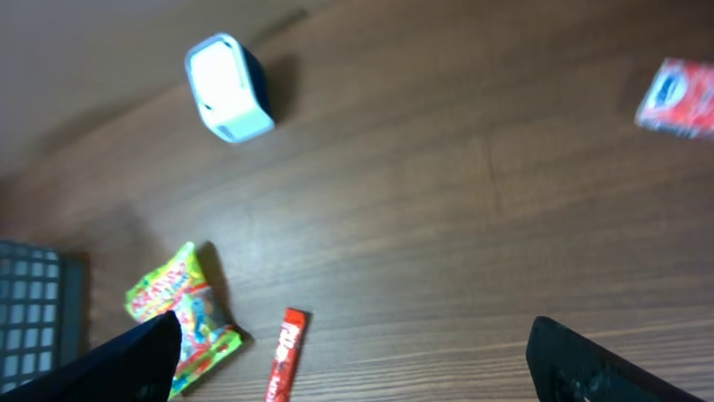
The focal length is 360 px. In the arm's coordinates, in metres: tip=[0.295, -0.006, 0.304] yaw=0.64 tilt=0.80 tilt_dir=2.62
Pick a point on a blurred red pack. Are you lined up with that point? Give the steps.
Blurred red pack: at (679, 98)
Going straight down, the gripper lands at: (469, 314)
Gap right in the image ~ 0.196 m
Gap up in the image ~ 0.182 m
Image right, in the arm's axes = (cos(yaw), sin(yaw)) = (cos(0.64), sin(0.64)) = (0.802, 0.597)
Image up, in the arm's axes = (-sin(yaw), cos(yaw)) = (-0.597, 0.802)
Move = gap right * image right + gap up * image up = 0.196 * (0.802, 0.597) + 0.182 * (-0.597, 0.802) = (0.049, 0.263) m
Target = tip + move = (0.295, -0.006) + (0.049, 0.263) = (0.344, 0.257) m
Length of the move = sqrt(0.049**2 + 0.263**2) = 0.268 m
Lined up (within 0.02 m)? 0.268 >= 0.02, so no
